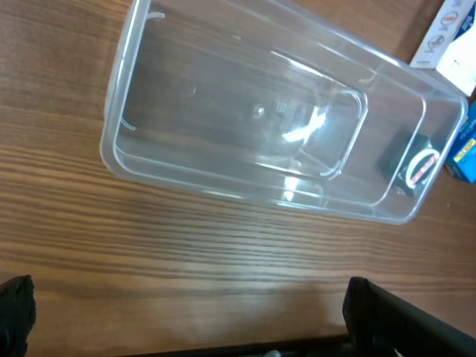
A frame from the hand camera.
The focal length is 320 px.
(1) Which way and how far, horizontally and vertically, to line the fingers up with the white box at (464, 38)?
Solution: Right: 29.5 cm and up: 5.7 cm.
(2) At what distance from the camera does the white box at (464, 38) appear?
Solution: 34.3 cm.
